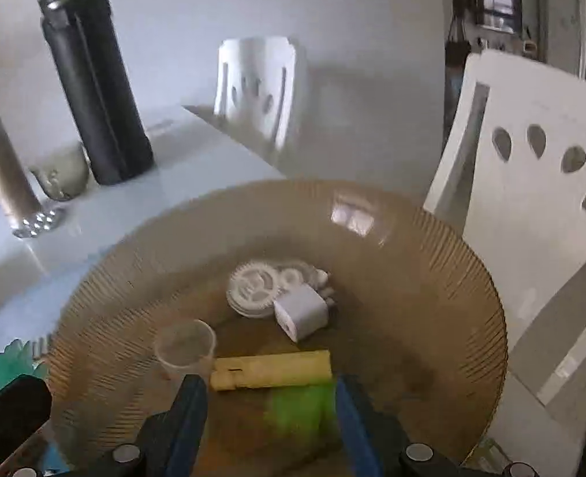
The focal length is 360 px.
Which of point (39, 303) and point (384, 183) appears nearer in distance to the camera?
point (39, 303)

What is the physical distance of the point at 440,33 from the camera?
122.8 centimetres

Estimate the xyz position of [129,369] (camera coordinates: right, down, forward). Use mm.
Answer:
(-112, 87, 212)

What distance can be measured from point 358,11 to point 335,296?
1155mm

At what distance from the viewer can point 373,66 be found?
3.866ft

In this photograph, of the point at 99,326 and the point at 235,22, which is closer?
the point at 99,326

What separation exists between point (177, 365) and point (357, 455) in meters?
0.154

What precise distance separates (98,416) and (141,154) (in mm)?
460

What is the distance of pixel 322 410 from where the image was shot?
202mm

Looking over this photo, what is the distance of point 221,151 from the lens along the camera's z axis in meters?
0.580

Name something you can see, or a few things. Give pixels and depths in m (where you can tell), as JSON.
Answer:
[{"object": "plate", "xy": [454, 358], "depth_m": 0.181}, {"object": "clear cup", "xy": [186, 346]}, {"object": "pale yellow block", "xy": [272, 370], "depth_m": 0.217}]

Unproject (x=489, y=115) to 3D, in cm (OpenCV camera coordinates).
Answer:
(30.8, -20.2, 47.6)

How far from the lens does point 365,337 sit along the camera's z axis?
24.3 cm

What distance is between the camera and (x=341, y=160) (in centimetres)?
132.4

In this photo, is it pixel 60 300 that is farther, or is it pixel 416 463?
pixel 60 300

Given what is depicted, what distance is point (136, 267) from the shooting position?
0.837 ft

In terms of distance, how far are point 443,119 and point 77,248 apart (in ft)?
5.099

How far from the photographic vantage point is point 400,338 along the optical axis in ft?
0.756
